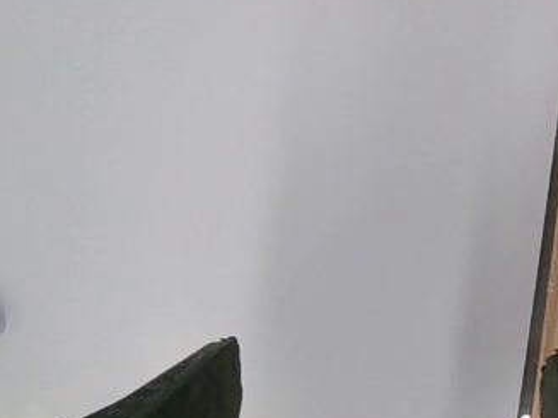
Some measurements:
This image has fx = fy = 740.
Tell me how far into the scene point [427, 386] sits, measured from the camera. Give it in centimetres. Number only.
=> 30.2
What's the extra depth of point [316, 277] beyond point [553, 374]? Give it in centimetres. Number only.
=> 20.6
Please tell me the depth of point [173, 69] as seen from the camera. Give it in centimetres. Number only.
=> 37.8
please estimate depth for point [485, 2]
Give it in centimetres. Number only.
=> 32.2
Let me know the depth of point [533, 113]. Give it in centimetres. Number only.
=> 30.5
Taking depth into account, what's the distance between point [427, 386] and point [553, 374]? Give it in centimetres. Number only.
=> 18.4
Tell me the distance from the viewpoint to point [321, 275]. Give it in centimetres. Number only.
=> 33.0
